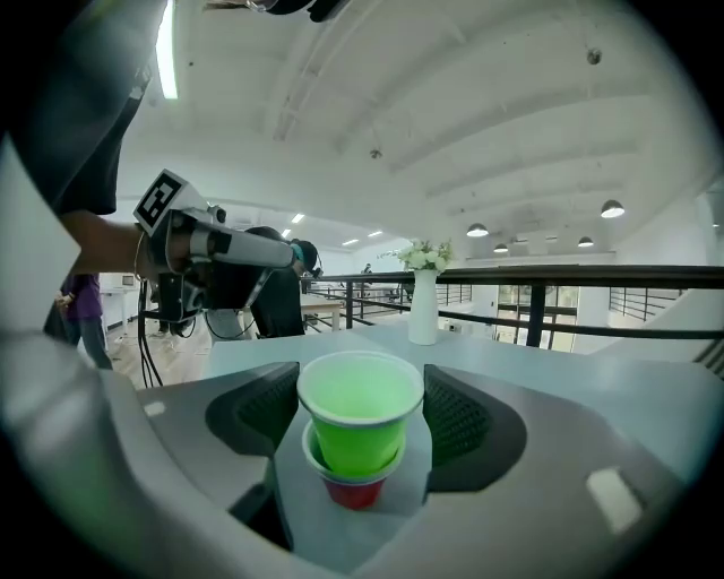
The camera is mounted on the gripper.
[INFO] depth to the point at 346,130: 256 cm
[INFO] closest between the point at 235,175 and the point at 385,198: The point at 235,175
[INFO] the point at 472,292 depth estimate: 605 cm
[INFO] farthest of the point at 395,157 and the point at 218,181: The point at 395,157
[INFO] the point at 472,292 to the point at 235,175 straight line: 779 cm
